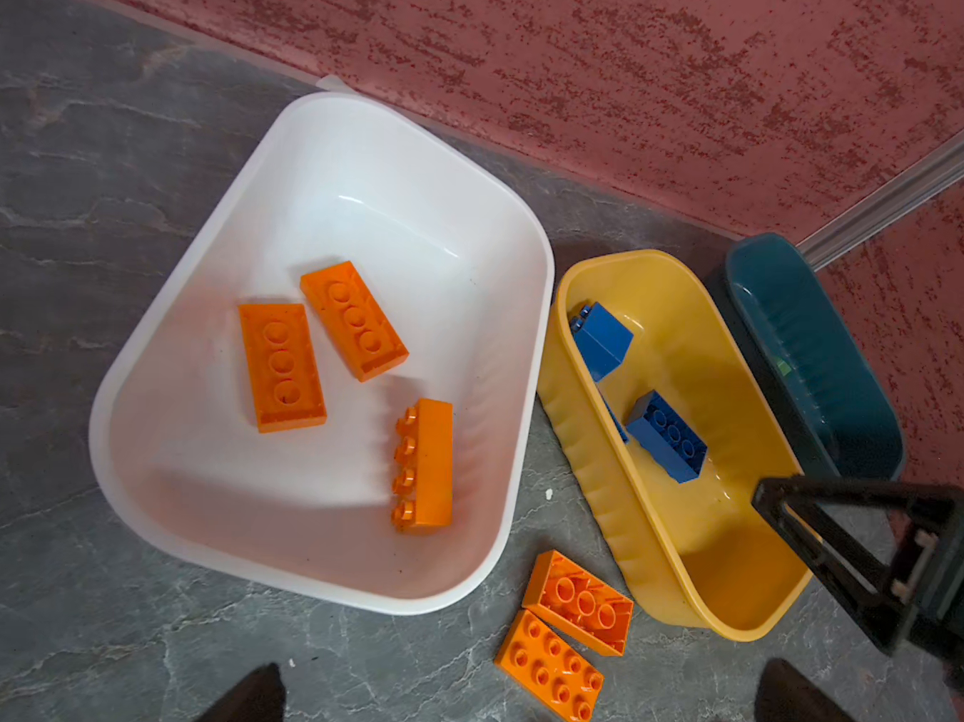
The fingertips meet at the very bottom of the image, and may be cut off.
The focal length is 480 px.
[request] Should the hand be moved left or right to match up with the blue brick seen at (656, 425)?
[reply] right
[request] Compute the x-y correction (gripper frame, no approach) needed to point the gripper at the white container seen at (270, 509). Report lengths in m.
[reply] left: 0.119 metres, then down: 0.056 metres
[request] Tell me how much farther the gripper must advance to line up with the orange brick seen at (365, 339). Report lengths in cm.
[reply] 20.7 centimetres
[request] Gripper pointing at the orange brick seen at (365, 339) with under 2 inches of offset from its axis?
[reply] no
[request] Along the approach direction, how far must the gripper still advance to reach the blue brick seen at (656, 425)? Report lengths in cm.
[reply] 25.8 centimetres
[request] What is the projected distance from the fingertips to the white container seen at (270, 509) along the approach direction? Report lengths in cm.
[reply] 13.1 centimetres
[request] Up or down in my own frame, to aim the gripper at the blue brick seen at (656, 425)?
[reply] down
